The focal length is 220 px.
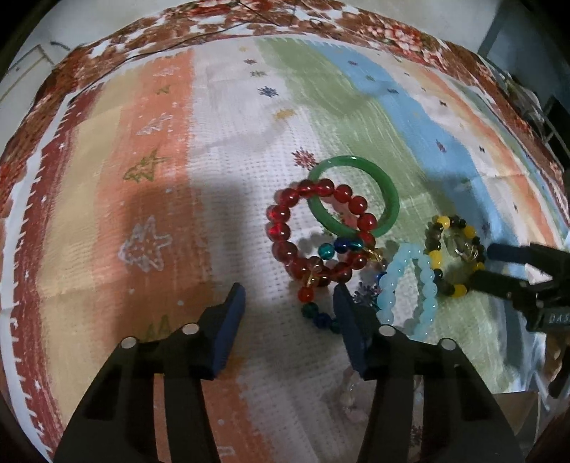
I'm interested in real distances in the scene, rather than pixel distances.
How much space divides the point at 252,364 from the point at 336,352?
1.92 inches

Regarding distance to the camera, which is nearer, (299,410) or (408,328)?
(299,410)

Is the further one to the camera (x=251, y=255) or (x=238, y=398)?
(x=251, y=255)

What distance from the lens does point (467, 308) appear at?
0.13 metres

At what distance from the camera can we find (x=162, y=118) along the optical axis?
6.94 inches

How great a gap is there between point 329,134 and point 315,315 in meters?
0.16

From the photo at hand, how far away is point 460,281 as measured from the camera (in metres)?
0.14

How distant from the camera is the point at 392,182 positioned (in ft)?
0.57

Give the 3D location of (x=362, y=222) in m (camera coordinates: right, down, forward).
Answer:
(0.049, -0.009, 0.139)

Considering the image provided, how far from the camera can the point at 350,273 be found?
130 millimetres

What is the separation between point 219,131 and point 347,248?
14.6cm

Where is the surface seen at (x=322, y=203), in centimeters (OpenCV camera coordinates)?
(2.5, -2.3, 15.5)

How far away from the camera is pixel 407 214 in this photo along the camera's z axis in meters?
0.16

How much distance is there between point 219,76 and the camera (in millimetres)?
222

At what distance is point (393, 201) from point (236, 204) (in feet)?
0.41

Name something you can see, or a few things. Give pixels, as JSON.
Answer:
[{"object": "multicoloured strand", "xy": [322, 321]}, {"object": "red bracelet", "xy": [285, 232]}]

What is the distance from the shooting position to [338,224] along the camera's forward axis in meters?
0.15

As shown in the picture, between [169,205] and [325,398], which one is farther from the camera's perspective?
[169,205]
